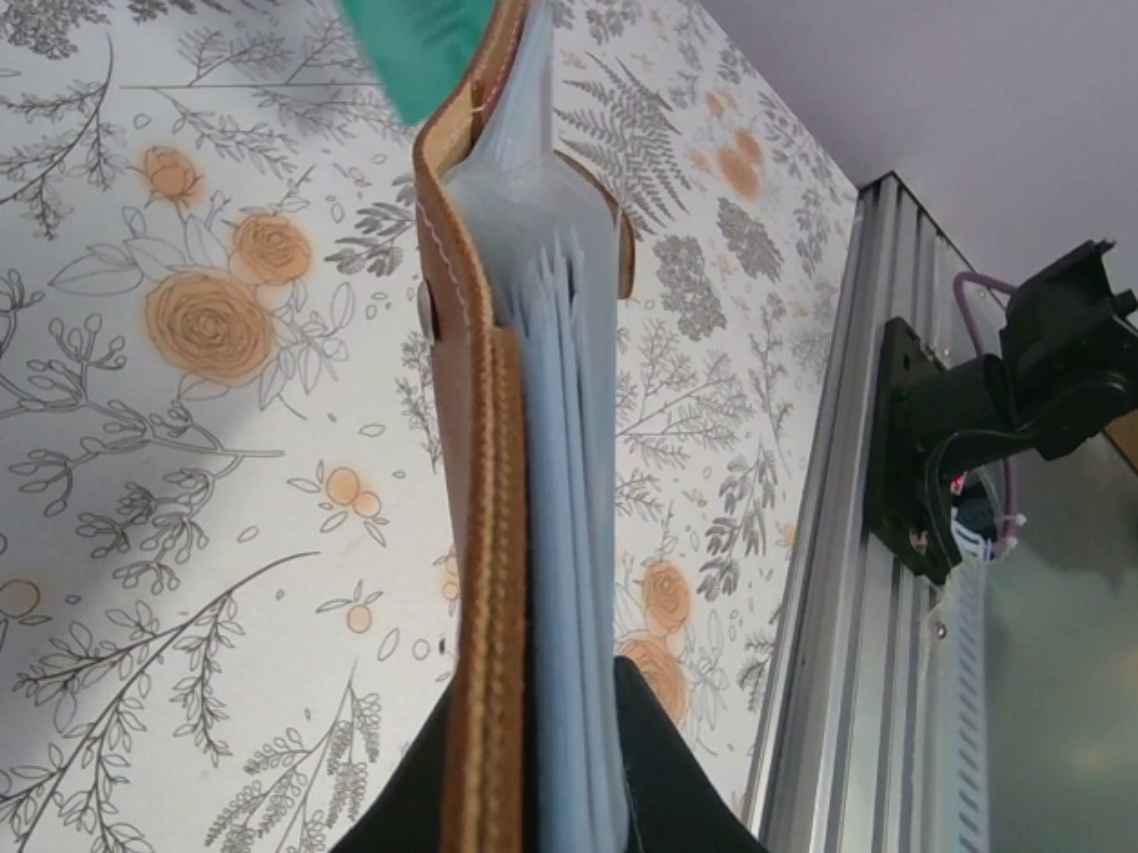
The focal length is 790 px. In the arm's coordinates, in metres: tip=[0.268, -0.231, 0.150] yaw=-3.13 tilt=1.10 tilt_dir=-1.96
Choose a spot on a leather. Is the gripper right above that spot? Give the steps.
Leather: at (487, 581)
Spot straight below the gripper: (207, 786)
Offset right in the image ≈ -0.025 m (measured parallel to the ground, though from here the point appears right of the landing spot)
Offset up in the image ≈ 0.003 m
Image right, in the arm's axes = (cos(yaw), sin(yaw)) = (cos(-3.13), sin(-3.13)) = (-1.000, -0.012)
Image up, in the arm's axes = (-sin(yaw), cos(yaw)) = (0.012, -1.000)
Move = offset right × image right + offset up × image up = -0.025 × (-1.000, -0.012) + 0.003 × (0.012, -1.000) = (0.025, -0.003) m
New position = tip + move = (0.268, -0.231) + (0.025, -0.003) = (0.293, -0.234) m
Distance to move = √(0.025² + (-0.003)²) = 0.025 m
Lined up (within 0.02 m)? 0.025 ≥ 0.02, so no
